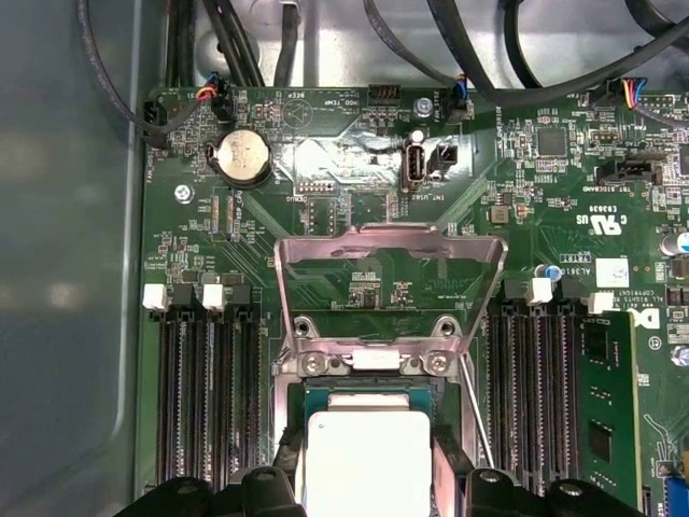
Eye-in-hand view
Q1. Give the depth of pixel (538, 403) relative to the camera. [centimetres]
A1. 16.0 centimetres

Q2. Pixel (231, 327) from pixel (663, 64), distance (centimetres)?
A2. 21.7 centimetres

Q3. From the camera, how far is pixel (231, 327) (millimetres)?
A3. 161 millimetres

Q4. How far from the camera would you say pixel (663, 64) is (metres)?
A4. 0.186 metres

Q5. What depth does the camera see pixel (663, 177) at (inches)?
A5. 6.7 inches

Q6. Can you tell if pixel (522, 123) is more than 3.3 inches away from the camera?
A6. Yes

